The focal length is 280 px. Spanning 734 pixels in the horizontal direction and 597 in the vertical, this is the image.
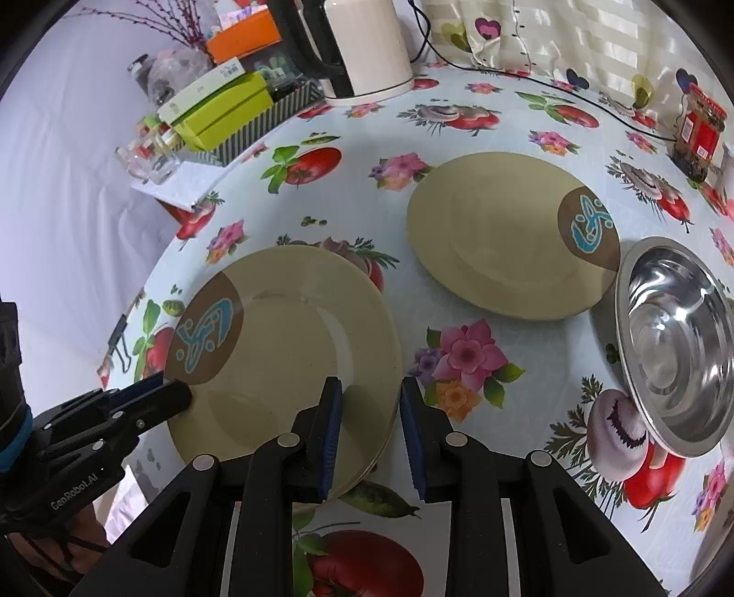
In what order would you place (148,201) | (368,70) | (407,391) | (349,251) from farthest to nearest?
1. (148,201)
2. (368,70)
3. (349,251)
4. (407,391)

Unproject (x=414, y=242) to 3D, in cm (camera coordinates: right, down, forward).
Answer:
(2.9, -4.3, 16.7)

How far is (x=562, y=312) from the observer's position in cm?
12.1

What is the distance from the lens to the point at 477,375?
0.139 metres

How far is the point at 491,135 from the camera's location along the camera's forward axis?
22.5 centimetres

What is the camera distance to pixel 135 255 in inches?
30.99

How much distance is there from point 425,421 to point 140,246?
115.5cm

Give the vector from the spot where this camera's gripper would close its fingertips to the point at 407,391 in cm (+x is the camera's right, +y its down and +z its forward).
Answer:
(1.5, -0.6, -2.4)

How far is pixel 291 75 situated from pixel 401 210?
1.379 feet

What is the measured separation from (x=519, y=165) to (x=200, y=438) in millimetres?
292

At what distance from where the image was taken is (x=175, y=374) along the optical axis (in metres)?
0.147

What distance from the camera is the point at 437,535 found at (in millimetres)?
107

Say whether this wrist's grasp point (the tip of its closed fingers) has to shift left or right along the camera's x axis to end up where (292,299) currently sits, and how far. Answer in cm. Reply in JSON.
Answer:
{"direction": "left", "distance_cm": 4.2}

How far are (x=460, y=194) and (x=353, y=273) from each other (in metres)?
0.110

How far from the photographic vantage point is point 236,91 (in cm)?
30.8

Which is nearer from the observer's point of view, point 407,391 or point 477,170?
point 407,391

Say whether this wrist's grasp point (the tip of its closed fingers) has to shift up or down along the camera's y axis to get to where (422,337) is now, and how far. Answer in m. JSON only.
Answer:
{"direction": "up", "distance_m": 0.022}

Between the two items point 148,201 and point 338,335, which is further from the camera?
point 148,201

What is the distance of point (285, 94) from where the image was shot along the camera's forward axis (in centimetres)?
37.3

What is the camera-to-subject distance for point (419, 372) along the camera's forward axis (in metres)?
0.149

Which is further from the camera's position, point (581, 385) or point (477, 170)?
point (477, 170)

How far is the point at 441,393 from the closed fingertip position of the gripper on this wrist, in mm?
41

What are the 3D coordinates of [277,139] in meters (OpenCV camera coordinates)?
(-0.125, -0.245, 0.332)

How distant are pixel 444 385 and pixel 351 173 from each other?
8.09 inches

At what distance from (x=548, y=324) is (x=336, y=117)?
0.359m

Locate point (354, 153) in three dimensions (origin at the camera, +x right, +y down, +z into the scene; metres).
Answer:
(-0.012, -0.164, 0.259)

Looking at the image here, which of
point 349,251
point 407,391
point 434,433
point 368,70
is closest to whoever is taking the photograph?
point 434,433
